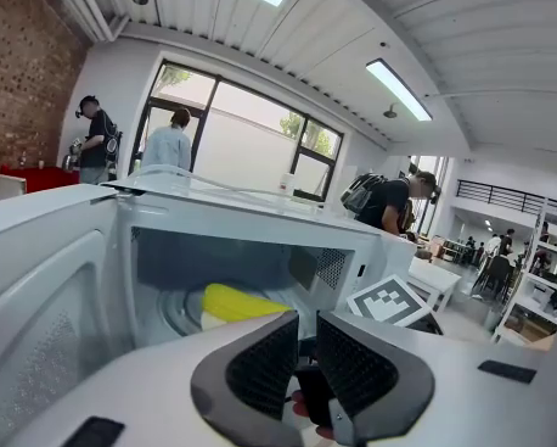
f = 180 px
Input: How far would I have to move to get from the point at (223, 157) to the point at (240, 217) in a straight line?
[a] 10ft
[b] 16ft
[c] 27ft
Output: a
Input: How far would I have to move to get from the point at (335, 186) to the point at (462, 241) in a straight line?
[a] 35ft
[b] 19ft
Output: b
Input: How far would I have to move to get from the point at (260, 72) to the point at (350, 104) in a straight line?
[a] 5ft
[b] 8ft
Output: a
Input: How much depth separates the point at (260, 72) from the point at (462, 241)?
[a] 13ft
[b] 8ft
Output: b
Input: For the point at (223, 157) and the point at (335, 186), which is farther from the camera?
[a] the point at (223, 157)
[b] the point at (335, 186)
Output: b
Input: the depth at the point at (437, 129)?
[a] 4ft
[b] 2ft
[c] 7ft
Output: c
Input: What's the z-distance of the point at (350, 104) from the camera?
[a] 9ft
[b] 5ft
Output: a
